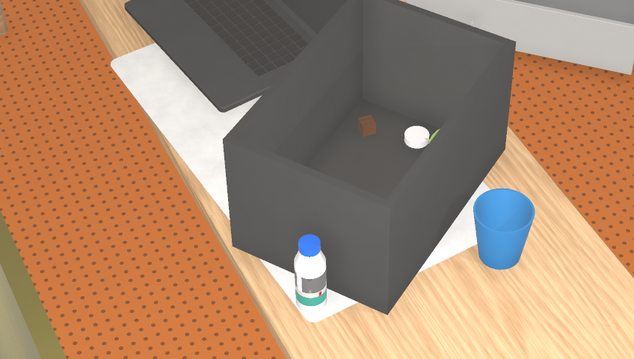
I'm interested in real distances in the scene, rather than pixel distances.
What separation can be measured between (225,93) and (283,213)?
39.5 centimetres

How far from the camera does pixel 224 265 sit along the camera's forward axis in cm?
296.5

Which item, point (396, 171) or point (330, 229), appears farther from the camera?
point (396, 171)

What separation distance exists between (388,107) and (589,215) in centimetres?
82.7

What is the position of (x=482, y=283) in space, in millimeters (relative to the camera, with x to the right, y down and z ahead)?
(237, 148, 2120)

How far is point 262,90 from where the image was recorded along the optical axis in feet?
7.86

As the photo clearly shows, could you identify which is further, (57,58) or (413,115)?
(57,58)

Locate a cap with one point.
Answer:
(416, 137)

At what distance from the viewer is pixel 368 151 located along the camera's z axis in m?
2.31

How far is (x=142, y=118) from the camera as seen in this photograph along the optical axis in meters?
3.27

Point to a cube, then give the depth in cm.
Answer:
[366,126], 231.3 cm

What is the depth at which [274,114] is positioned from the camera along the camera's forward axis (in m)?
2.11

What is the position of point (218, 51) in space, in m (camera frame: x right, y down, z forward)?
(-0.163, -0.212, 2.461)

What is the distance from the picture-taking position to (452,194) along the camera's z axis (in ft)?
7.05

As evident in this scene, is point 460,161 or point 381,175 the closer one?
point 460,161

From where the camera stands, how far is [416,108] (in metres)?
2.34

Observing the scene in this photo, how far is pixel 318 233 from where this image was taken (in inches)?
80.45

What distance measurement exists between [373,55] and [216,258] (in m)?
0.81

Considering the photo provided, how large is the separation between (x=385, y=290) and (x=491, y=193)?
218mm
